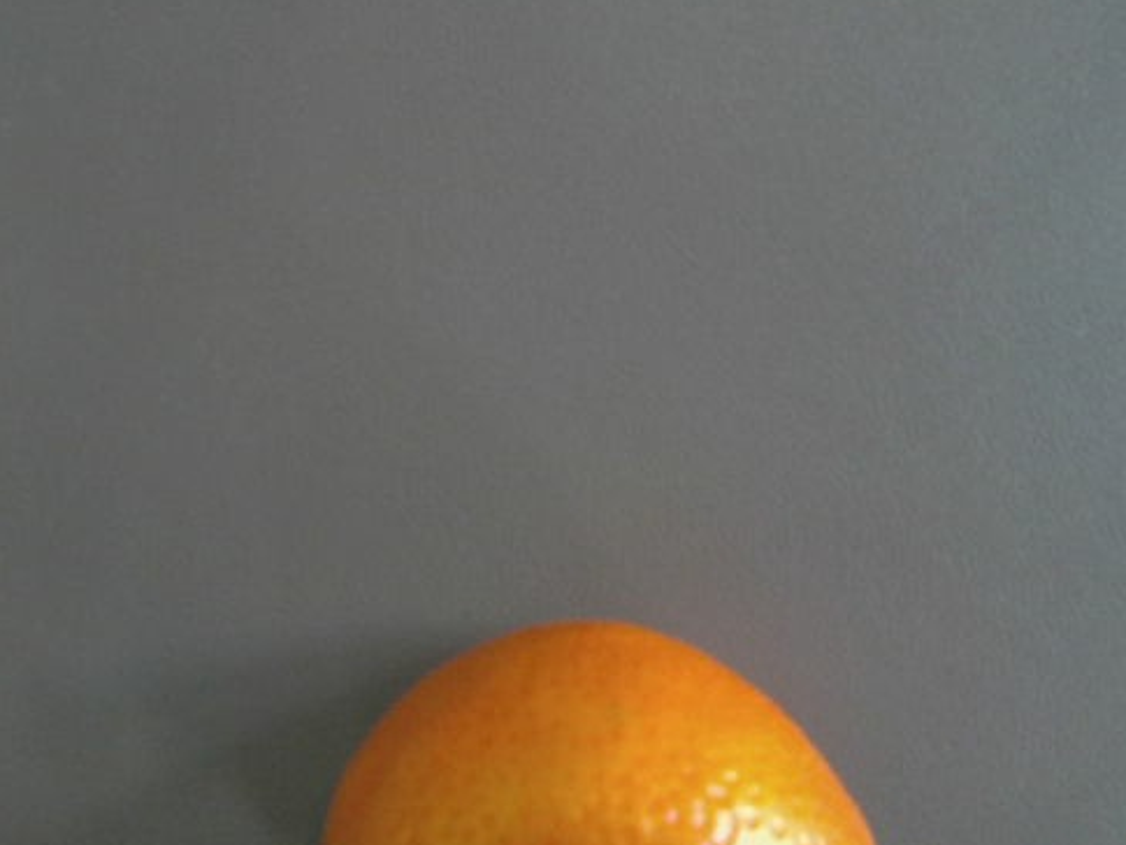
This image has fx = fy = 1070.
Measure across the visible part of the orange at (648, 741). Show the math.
Real span ≈ 5.7 cm
Edges: (365, 741), (809, 741)
Apparent span = 809 - 365 = 444 px
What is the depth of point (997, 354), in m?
0.17
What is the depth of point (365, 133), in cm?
17.8
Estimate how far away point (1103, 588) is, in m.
0.17
